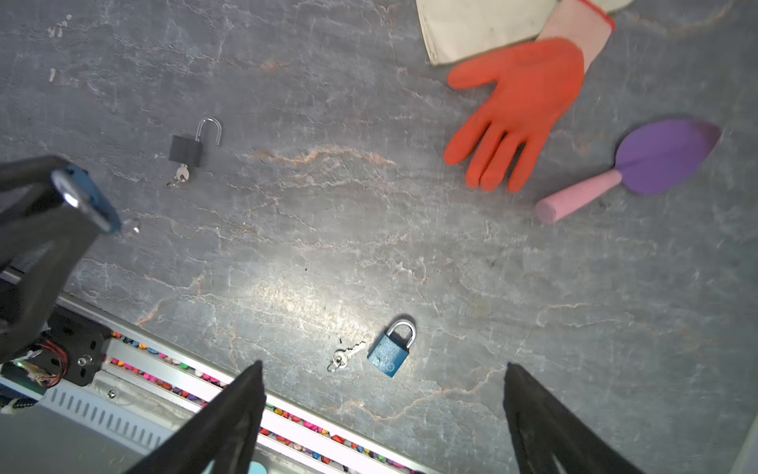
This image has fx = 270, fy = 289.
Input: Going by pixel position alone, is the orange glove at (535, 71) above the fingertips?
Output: yes
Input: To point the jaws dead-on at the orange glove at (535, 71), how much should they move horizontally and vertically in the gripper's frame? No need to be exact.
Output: right by 17 cm / up by 10 cm
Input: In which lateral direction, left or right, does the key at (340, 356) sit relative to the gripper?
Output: left
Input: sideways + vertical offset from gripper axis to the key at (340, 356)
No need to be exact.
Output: left by 5 cm / down by 19 cm
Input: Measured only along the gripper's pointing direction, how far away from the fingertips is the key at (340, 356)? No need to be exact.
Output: 16 cm
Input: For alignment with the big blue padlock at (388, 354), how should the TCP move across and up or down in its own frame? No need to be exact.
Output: right by 1 cm / down by 17 cm
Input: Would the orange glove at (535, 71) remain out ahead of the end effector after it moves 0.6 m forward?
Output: no
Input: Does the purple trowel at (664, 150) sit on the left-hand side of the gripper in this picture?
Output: no
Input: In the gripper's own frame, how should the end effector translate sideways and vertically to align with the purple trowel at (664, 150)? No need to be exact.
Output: right by 32 cm / up by 3 cm
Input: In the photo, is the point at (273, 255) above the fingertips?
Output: yes
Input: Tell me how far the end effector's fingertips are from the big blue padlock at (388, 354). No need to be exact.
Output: 23 cm
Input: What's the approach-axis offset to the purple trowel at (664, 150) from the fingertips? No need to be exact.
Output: 24 cm
